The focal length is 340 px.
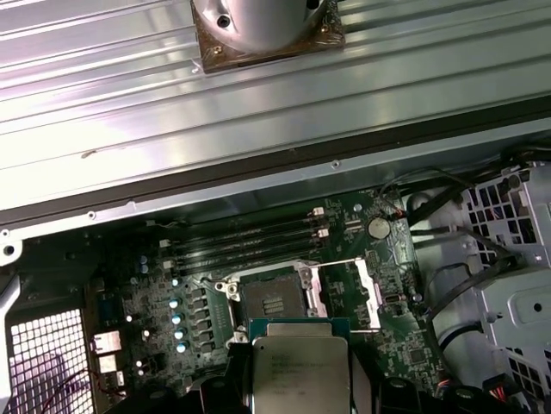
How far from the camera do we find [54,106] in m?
0.377

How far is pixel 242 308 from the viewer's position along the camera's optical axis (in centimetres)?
32.2

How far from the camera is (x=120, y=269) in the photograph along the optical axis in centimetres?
33.2

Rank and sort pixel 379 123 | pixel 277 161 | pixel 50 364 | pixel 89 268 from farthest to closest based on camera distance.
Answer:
1. pixel 379 123
2. pixel 89 268
3. pixel 50 364
4. pixel 277 161

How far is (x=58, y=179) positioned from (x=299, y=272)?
0.279m

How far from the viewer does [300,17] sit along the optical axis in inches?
13.33

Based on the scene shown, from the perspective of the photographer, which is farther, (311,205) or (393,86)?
(393,86)

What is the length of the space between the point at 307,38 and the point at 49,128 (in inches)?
11.91

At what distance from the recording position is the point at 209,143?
369mm

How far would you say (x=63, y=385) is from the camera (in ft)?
0.840

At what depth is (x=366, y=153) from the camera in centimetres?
18.7

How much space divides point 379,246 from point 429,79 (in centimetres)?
19.2

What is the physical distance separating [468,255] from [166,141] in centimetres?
33.5

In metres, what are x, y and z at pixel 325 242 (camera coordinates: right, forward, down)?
(0.047, 0.328, 0.030)

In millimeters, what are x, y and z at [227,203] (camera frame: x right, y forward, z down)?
(-39, 280, -7)

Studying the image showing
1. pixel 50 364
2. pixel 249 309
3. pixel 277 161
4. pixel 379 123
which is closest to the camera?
pixel 277 161

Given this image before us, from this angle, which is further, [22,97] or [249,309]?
[22,97]

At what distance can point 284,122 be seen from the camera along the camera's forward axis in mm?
368

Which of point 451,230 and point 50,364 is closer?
point 50,364

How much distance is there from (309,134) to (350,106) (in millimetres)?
54

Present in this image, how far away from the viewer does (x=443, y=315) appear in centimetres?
33.0

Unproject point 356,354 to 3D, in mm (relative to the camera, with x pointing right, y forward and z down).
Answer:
(32, 134, 56)

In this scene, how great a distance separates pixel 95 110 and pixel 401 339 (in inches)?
15.74
